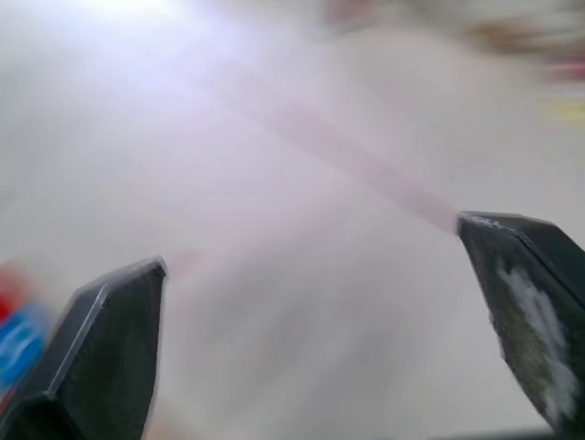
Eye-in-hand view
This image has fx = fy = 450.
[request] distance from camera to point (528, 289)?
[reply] Estimated at 0.074 m.
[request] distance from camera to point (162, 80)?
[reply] Estimated at 0.323 m.
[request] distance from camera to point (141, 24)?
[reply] Estimated at 0.370 m.
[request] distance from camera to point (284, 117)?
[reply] Estimated at 0.306 m.
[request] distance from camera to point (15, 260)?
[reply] Estimated at 0.215 m.
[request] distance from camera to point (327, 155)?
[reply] Estimated at 0.286 m.
